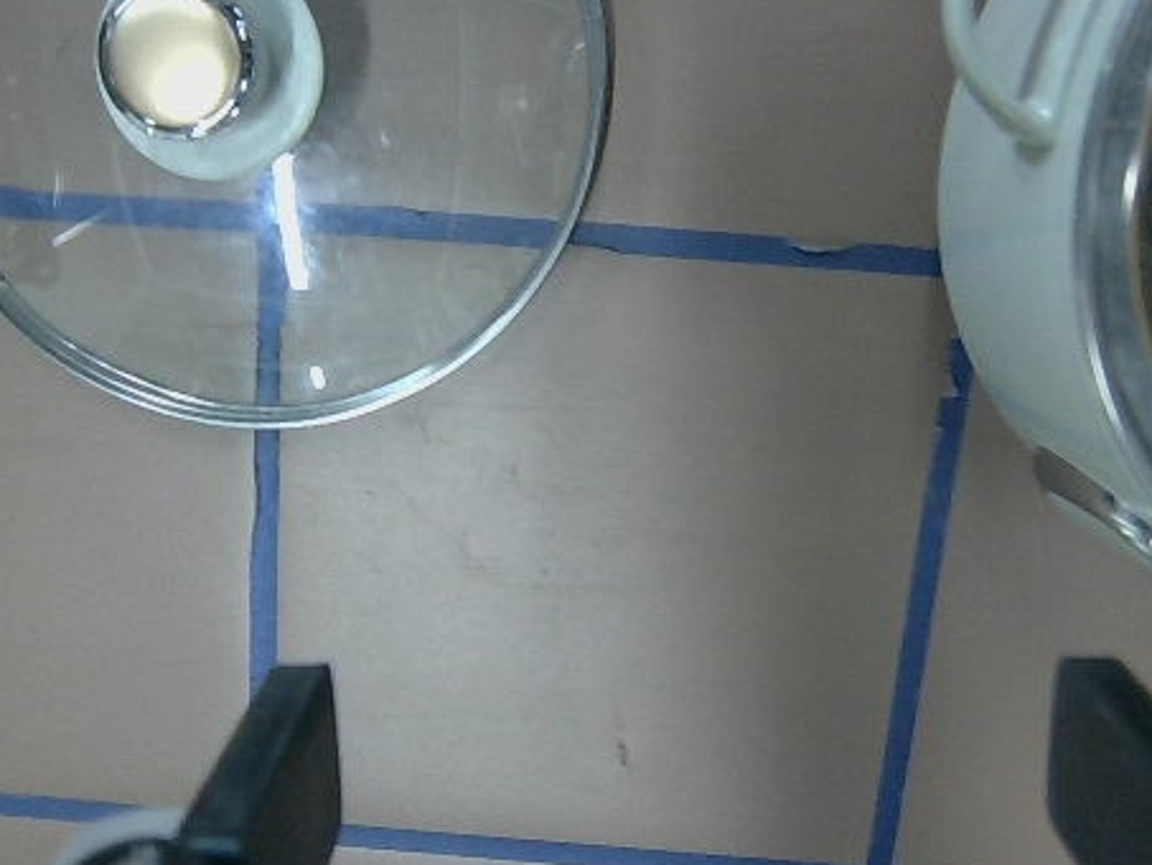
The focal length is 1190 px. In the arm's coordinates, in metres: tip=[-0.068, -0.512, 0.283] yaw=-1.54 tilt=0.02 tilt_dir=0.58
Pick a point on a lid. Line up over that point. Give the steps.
Lid: at (247, 67)
Where the gripper would land: (664, 378)
Error right in the picture ≈ -0.117 m
Error up in the picture ≈ 0.101 m
Picture right, in the arm's axes = (cos(yaw), sin(yaw)) = (cos(-1.54), sin(-1.54)) = (0.031, -1.000)
Picture up, in the arm's axes = (-sin(yaw), cos(yaw)) = (1.000, 0.031)
Move = error right × picture right + error up × picture up = -0.117 × (0.031, -1.000) + 0.101 × (1.000, 0.031) = (0.097, 0.120) m
Goal = tip + move = (-0.068, -0.512) + (0.097, 0.120) = (0.029, -0.392) m
Distance to move = √(0.097² + 0.120²) = 0.154 m
Already lined up (within 0.02 m)? 0.154 ≥ 0.02, so no
